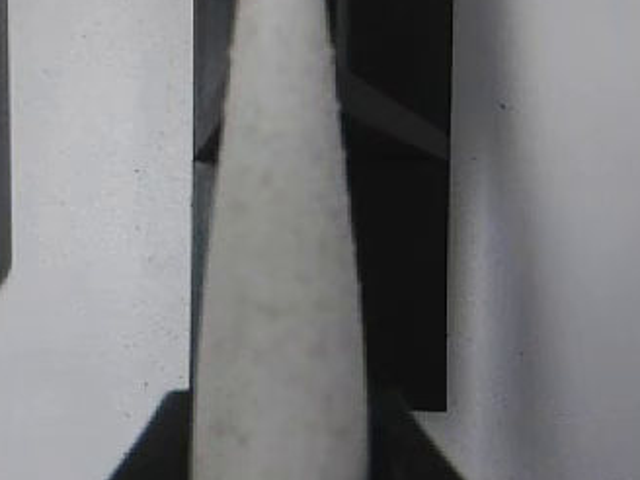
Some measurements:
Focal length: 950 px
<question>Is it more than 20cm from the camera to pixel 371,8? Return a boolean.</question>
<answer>true</answer>
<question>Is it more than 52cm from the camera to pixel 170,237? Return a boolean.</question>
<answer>false</answer>
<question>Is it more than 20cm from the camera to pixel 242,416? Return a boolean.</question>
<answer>false</answer>
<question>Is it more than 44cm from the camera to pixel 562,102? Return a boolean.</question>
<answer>false</answer>
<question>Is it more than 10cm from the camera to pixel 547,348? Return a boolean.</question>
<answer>true</answer>
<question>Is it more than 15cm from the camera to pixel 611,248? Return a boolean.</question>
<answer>true</answer>
